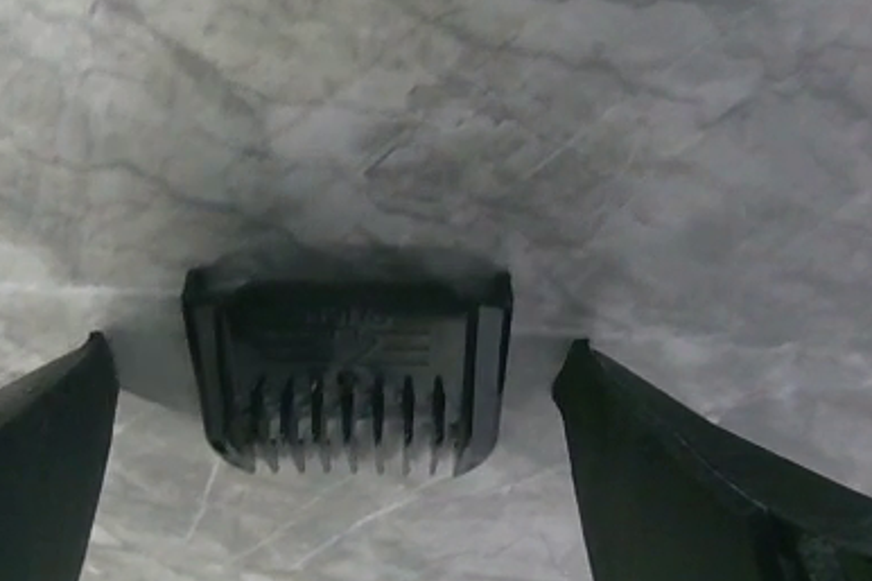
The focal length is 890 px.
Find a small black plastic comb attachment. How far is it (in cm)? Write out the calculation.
Location: (349, 367)
Endpoints: (190, 360), (504, 360)
Apparent span = 504 − 190 = 314 px
Physical span ≈ 4.9 cm
Distance from the camera = focal length × physical span / apparent span = 890 × 4.9 / 314 = 13.9 cm
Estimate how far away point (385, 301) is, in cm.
13.4
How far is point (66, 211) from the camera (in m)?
0.134
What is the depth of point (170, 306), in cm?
14.4
